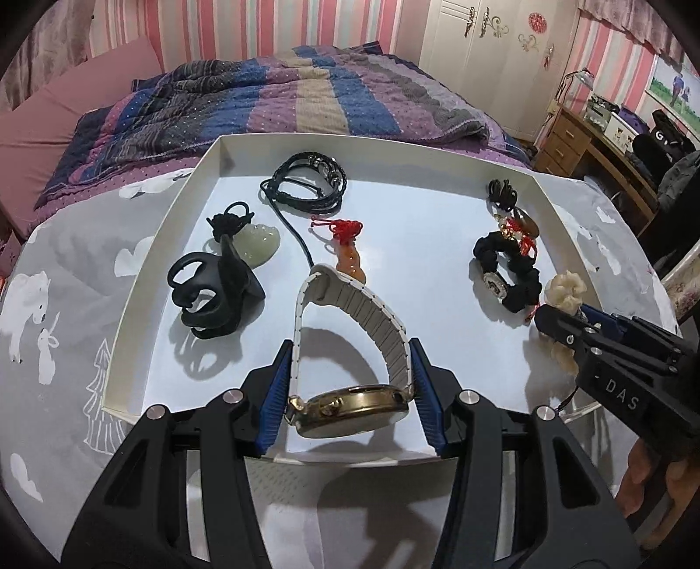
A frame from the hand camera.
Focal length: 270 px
(1) quick q: the spot at pixel <491, 116> farther from cam than the spot at pixel <276, 320>?
Solution: yes
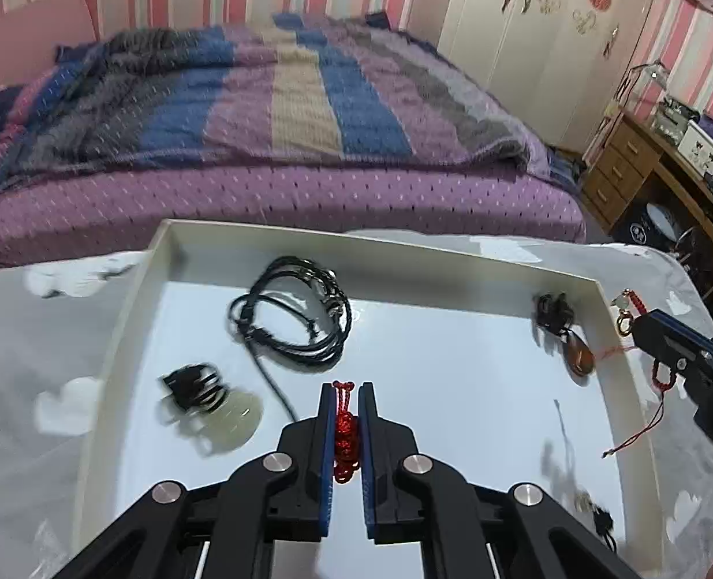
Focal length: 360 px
(2) quick q: the spot at pixel <277, 277> farther from cam than the spot at pixel <586, 190>?
Solution: no
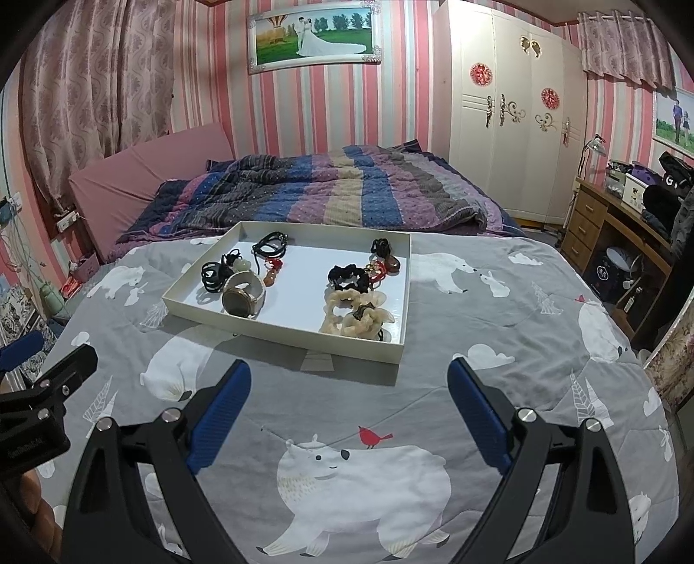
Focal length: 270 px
(3) quick q: the spot at pixel <456, 139> farther from cam than the spot at pixel <412, 151>?
Solution: no
